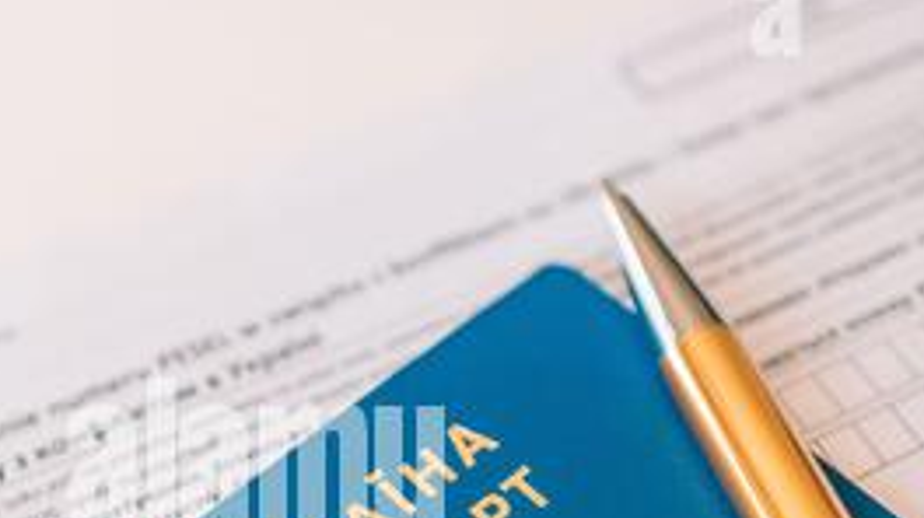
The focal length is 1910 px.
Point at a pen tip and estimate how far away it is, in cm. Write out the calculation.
Position in the image: (652, 271)
Edges: (603, 180), (687, 327)
Apparent size = √((687 - 603)² + (327 - 180)²) = 169 px
Actual size ≈ 2.1 cm
Distance = focal length × actual size / apparent size = 1910 × 2.1 / 169 = 23.7 cm
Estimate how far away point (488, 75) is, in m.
0.284
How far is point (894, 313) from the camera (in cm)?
24.9
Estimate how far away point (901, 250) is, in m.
0.254
